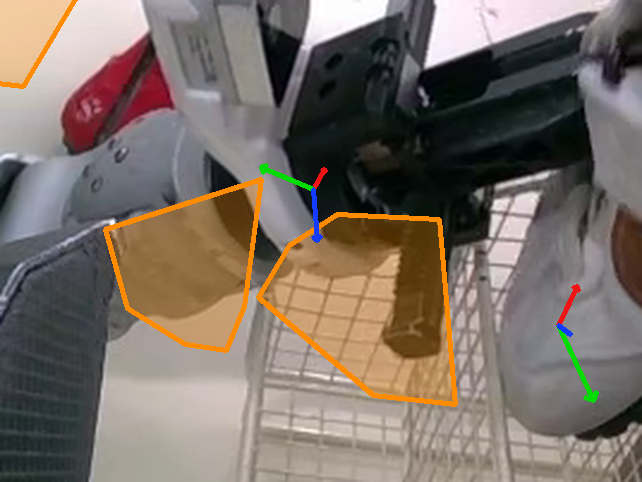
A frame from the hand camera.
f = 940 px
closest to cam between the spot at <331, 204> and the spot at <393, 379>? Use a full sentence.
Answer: From the camera's viewpoint, the closer of the spot at <331, 204> and the spot at <393, 379> is the spot at <331, 204>.
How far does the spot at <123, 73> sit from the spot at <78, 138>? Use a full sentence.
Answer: From the spot at <78, 138> to the spot at <123, 73> it is 44 millimetres.
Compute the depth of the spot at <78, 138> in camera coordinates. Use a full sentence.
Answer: The z-distance from the camera to the spot at <78, 138> is 467 millimetres.
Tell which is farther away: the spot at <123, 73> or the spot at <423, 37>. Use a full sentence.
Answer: Of the pair the spot at <123, 73> and the spot at <423, 37>, the one farther out is the spot at <123, 73>.
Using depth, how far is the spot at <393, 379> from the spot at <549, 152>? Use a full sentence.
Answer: The real-world distance between the spot at <393, 379> and the spot at <549, 152> is approximately 226 millimetres.
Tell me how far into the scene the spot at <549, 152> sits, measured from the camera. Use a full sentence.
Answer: The camera sees the spot at <549, 152> at a depth of 212 millimetres.
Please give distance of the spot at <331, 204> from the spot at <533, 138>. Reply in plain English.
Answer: Straight-line distance, the spot at <331, 204> to the spot at <533, 138>: 56 millimetres.
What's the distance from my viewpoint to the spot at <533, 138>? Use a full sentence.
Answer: The spot at <533, 138> sits 212 millimetres from the camera.
